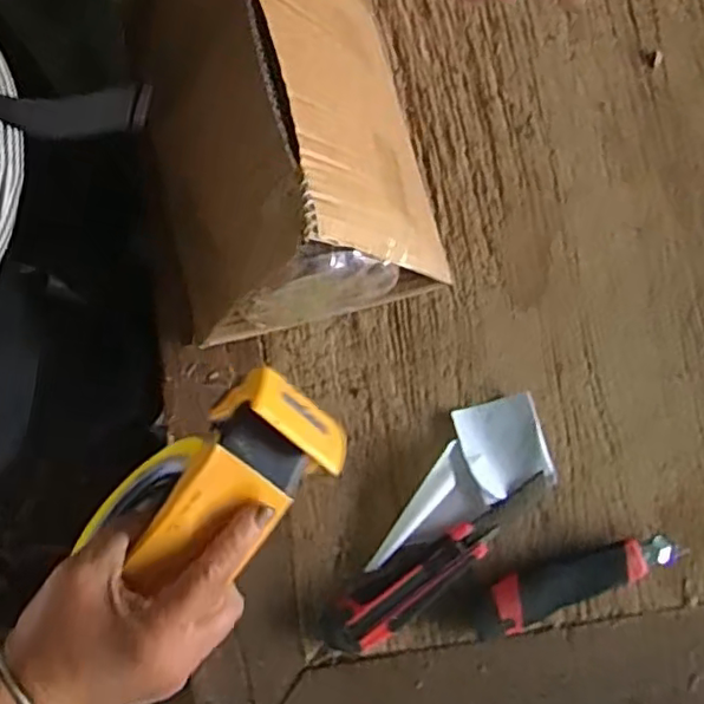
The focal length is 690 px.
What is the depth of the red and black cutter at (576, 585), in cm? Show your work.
Opposite edges: (474, 627), (672, 541)
Real size parallel to the image plane ~ 16.7 cm
Size in pixels = sqrt((672 - 474)**2 + (627 - 541)**2) = 216 px
Depth = focal length * real size / size in pixels = 690 * 16.7 / 216 = 53.3 cm
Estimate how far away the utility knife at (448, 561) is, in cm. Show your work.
Opposite edges: (326, 647), (546, 475)
Real size parallel to the image plane ~ 21.5 cm
Size in pixels = sqrt((546 - 326)**2 + (647 - 475)**2) = 279 px
Depth = focal length * real size / size in pixels = 690 * 21.5 / 279 = 53.2 cm
